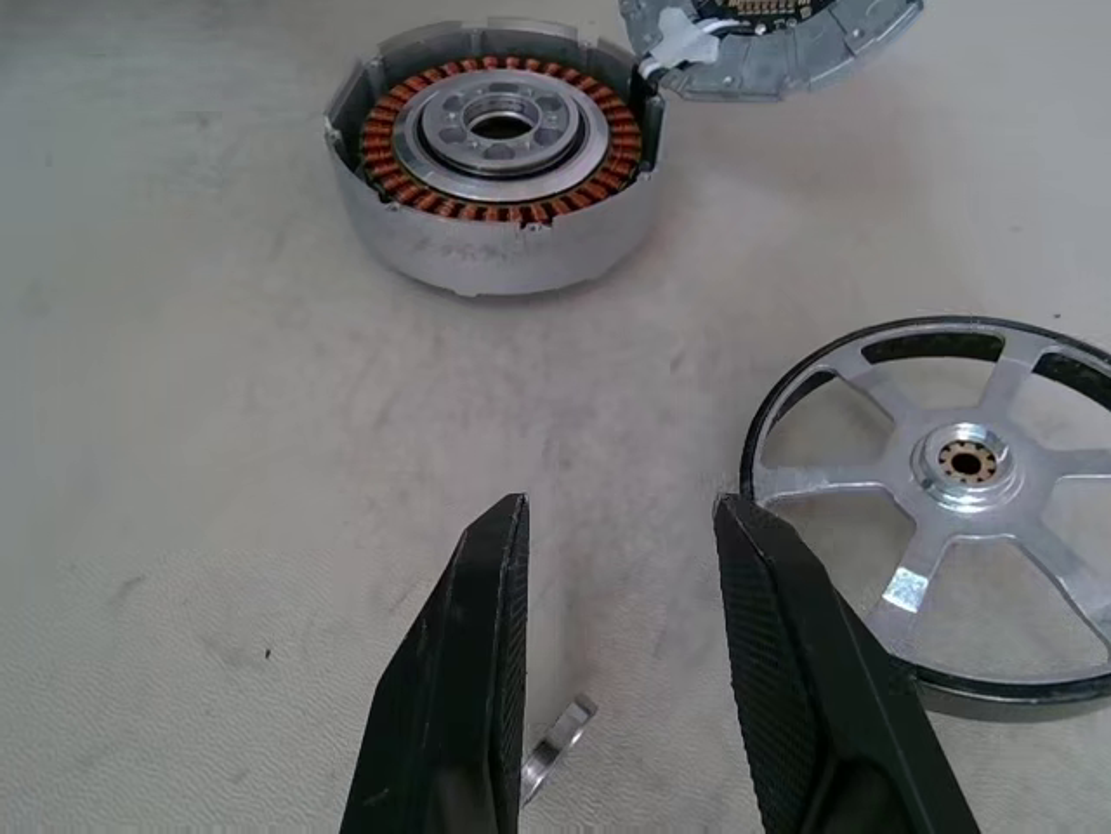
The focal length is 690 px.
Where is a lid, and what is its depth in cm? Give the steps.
Position in the image: (712, 51)
Endpoints: (634, 50), (877, 50)
Apparent span = 877 − 634 = 243 px
True span ≈ 6.2 cm
Depth = focal length × true span ÷ apparent span = 690 × 6.2 ÷ 243 = 17.6 cm
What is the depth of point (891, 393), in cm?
13.4
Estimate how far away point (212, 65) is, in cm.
23.1
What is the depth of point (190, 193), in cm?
19.5
